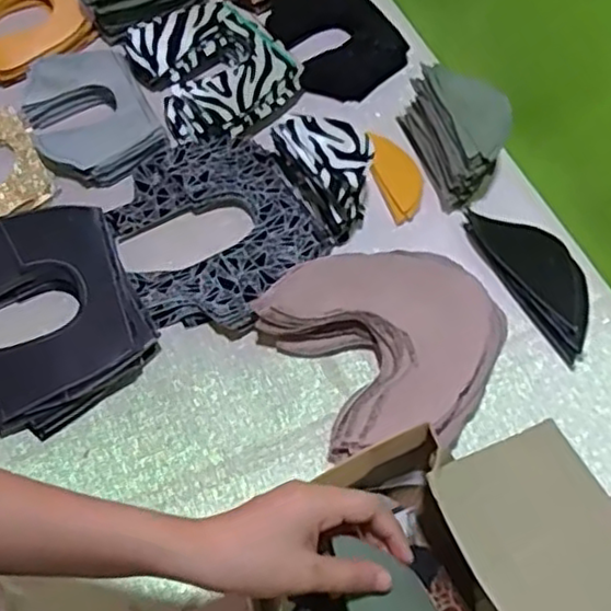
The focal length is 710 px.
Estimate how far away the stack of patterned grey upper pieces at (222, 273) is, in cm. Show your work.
Endpoints: (135, 171), (250, 329)
Real size ≈ 18.6 cm
Size in the image = sqrt((250 - 135)^2 + (329 - 171)^2) = 195 px
Distance from the camera = focal length * real size / size in the image = 710 * 18.6 / 195 = 67.7 cm
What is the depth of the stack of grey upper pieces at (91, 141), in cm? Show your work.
Endpoints: (42, 58), (115, 183)
Real size ≈ 14.9 cm
Size in the image = sqrt((115 - 42)^2 + (183 - 58)^2) = 145 px
Distance from the camera = focal length * real size / size in the image = 710 * 14.9 / 145 = 73.0 cm
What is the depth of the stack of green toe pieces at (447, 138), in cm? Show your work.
Endpoints: (493, 86), (443, 209)
Real size ≈ 13.2 cm
Size in the image = sqrt((493 - 443)^2 + (209 - 86)^2) = 133 px
Distance from the camera = focal length * real size / size in the image = 710 * 13.2 / 133 = 70.5 cm
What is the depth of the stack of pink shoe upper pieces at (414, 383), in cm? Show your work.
Endpoints: (255, 327), (508, 327)
Real size ≈ 21.9 cm
Size in the image = 508 - 255 = 253 px
Distance from the camera = focal length * real size / size in the image = 710 * 21.9 / 253 = 61.5 cm
